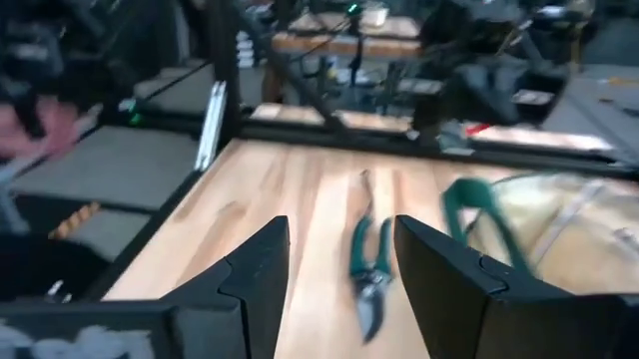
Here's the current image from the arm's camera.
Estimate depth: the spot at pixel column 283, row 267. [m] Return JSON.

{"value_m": 0.091}

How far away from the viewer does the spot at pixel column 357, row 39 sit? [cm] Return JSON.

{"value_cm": 143.7}

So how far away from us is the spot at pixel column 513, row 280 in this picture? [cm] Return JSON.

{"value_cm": 6.4}

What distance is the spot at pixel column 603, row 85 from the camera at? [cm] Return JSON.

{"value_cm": 371.5}

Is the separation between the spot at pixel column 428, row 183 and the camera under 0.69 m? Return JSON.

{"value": true}

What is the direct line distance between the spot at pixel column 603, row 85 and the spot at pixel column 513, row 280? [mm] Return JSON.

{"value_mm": 5010}

